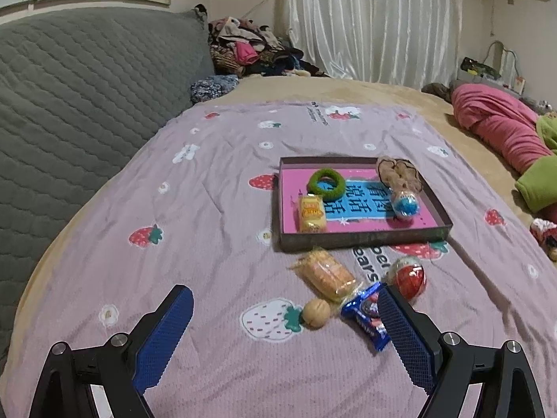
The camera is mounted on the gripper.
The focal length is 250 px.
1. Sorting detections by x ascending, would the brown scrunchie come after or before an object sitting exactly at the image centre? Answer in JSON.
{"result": "after"}
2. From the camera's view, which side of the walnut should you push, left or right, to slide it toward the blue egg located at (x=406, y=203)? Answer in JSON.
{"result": "left"}
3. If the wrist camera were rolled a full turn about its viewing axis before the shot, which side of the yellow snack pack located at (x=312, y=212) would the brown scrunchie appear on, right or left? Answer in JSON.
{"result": "right"}
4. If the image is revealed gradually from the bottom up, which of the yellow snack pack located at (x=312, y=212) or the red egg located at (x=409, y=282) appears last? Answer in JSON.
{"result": "the yellow snack pack"}
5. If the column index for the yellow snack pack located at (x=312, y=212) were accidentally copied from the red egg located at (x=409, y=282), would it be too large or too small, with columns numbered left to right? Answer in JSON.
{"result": "too large"}
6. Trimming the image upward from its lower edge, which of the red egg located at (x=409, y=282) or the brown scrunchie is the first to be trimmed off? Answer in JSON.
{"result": "the red egg"}
